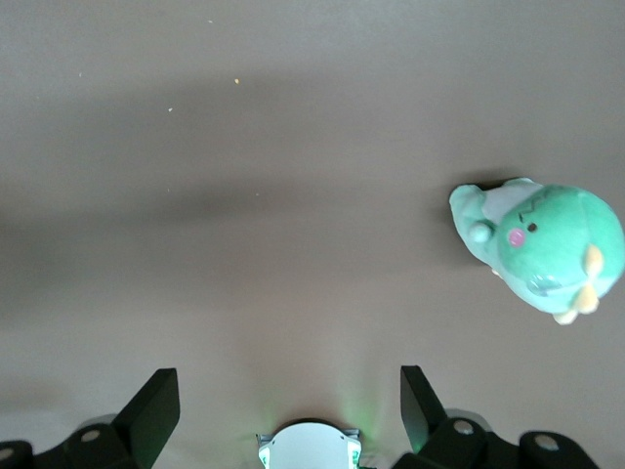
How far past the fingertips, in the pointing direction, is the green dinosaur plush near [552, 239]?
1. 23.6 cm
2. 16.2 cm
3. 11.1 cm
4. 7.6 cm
2
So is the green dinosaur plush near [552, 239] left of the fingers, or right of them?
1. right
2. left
1
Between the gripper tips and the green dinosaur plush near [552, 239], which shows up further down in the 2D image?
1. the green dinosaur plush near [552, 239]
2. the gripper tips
2
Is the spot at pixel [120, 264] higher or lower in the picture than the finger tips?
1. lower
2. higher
2
